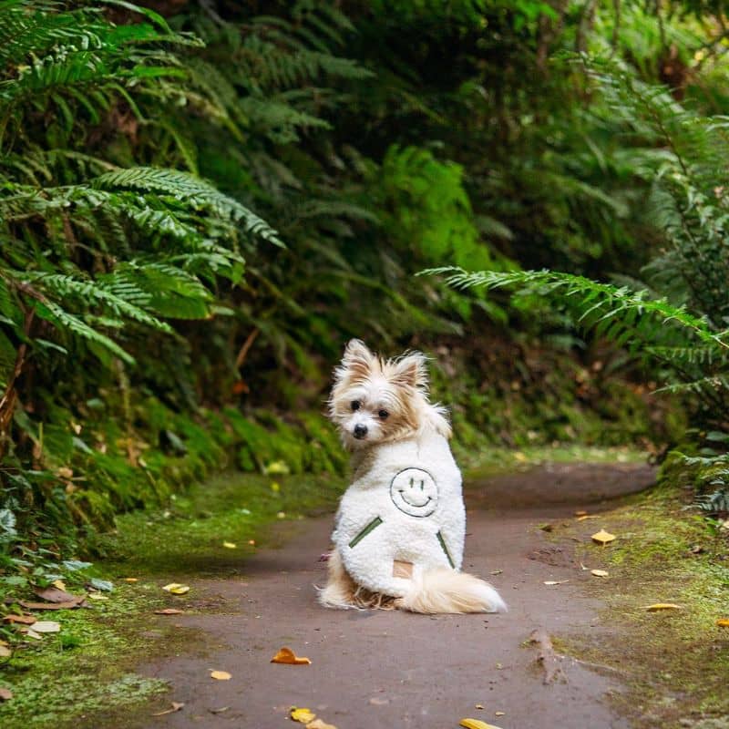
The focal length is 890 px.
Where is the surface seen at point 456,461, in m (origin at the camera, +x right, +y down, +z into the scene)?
(0.95, 0.99, 9.12)

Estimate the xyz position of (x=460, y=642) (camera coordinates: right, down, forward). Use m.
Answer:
(0.35, 1.02, 3.27)

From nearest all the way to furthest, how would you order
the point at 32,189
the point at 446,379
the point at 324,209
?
the point at 32,189, the point at 324,209, the point at 446,379

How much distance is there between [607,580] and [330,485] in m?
3.77

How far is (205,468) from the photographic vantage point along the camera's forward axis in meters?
6.90

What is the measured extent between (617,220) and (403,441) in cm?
873

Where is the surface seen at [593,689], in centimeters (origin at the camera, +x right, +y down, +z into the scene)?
(72, 102, 281)

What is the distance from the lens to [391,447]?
13.8 feet

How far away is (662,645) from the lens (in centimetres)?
322

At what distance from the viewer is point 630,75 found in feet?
19.1

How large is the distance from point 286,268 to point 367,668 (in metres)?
6.03

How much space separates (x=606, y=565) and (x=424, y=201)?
5.66 metres

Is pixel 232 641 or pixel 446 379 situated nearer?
pixel 232 641

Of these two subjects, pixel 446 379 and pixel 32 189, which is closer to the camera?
pixel 32 189

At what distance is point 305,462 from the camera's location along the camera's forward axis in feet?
26.2

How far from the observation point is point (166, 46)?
6.76 m

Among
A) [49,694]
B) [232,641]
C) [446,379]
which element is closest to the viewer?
[49,694]

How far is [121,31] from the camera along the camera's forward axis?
4.10 m

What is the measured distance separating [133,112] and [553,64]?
218 inches

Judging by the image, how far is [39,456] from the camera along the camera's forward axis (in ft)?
16.1

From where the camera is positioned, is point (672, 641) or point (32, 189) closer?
point (672, 641)

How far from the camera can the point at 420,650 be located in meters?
3.20

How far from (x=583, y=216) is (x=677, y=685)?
1016 centimetres
